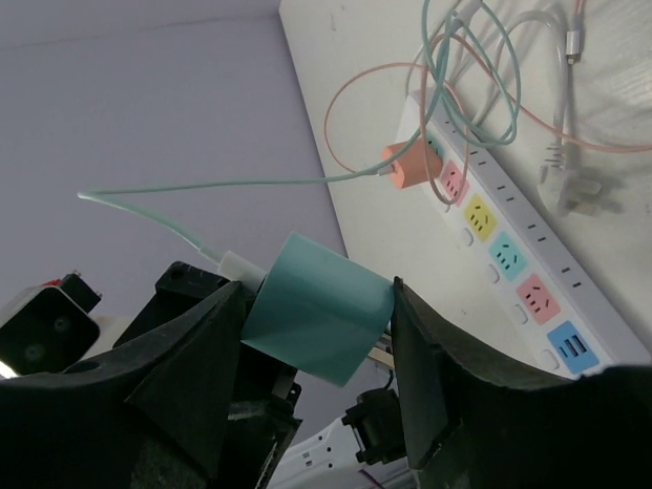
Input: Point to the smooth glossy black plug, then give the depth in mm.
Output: I'd need a view that shows the smooth glossy black plug, and this one doesn't.
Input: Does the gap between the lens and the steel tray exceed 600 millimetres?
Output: The camera can't see the steel tray from here.
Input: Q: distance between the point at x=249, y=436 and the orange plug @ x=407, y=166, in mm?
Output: Just about 290 millimetres.
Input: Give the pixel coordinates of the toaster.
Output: I can't see the toaster here.
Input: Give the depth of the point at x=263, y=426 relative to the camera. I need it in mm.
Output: I'd estimate 145 millimetres.
